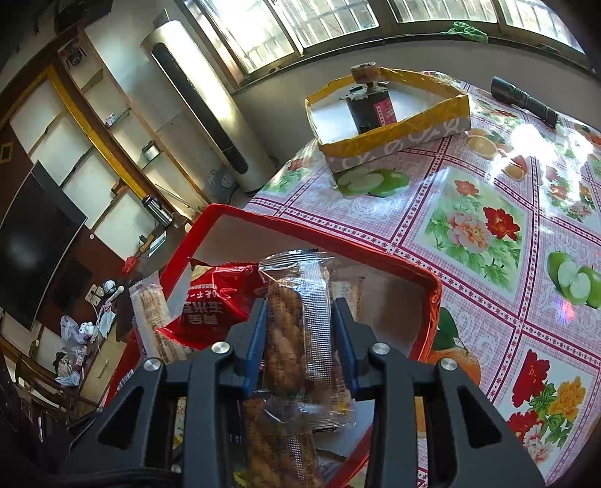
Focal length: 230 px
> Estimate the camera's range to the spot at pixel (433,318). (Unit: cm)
Approximately 9.6 cm.
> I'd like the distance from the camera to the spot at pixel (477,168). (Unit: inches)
Approximately 6.6 in.
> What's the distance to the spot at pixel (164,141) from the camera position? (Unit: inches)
Approximately 61.3 in.
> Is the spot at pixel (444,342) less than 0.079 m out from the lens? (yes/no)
No.
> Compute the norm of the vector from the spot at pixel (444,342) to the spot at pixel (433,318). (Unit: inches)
Approximately 1.7 in.
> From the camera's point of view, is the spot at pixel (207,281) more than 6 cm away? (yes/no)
Yes.
